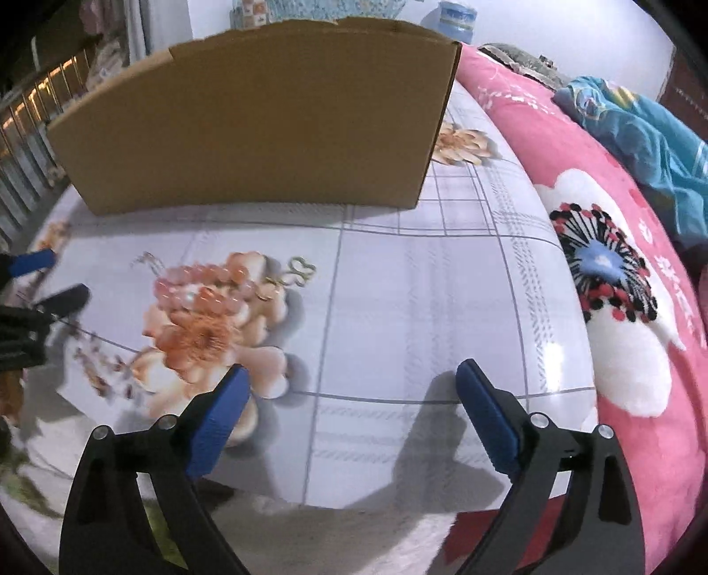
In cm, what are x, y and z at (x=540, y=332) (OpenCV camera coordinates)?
(10.1, 2.2, 11.9)

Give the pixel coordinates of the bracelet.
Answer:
(204, 285)

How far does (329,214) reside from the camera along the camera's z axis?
6.66 inches

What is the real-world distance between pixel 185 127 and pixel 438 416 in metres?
0.200

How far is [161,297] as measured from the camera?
135 millimetres

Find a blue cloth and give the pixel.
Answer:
(655, 146)

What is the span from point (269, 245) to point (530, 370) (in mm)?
161

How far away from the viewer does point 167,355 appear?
11.9cm

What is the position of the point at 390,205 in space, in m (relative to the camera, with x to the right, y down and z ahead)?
(0.025, -0.057, 0.171)

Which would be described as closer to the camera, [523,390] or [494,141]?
[523,390]

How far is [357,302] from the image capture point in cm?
13.9

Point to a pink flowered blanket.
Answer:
[620,274]

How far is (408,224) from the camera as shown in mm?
166

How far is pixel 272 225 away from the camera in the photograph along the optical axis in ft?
0.537

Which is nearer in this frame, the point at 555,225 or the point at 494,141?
the point at 555,225

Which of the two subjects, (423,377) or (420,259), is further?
(420,259)

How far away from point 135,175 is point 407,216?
199mm

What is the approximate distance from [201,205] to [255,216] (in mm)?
50

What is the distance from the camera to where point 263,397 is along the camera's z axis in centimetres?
11.4

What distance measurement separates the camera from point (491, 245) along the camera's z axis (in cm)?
14.9
